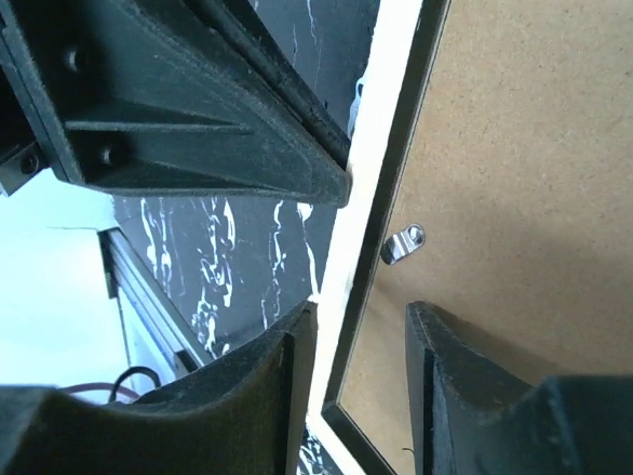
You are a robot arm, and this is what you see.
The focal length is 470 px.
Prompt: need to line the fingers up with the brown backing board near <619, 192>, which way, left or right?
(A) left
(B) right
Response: B

